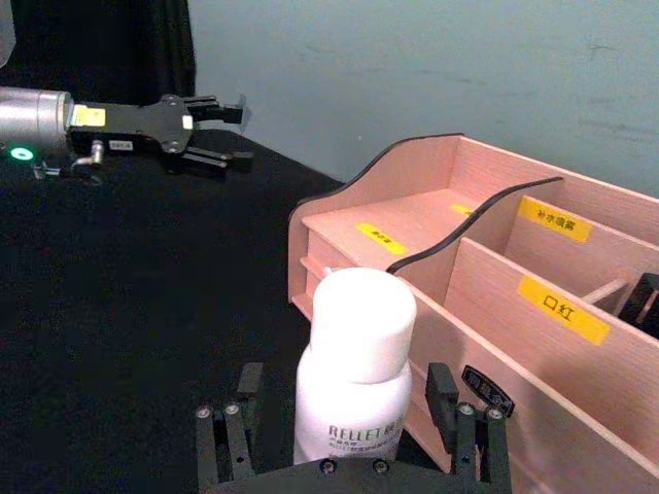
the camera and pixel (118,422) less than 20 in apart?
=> Yes
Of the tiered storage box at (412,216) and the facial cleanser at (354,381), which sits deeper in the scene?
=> The tiered storage box
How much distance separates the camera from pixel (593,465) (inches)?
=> Around 6.4 in
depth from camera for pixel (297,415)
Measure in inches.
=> Around 6.0 in
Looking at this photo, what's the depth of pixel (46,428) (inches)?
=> Around 9.6 in
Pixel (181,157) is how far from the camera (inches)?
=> Around 13.5 in
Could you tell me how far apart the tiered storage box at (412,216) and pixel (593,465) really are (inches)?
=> Around 8.6 in
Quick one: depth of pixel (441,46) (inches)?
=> Around 18.0 in
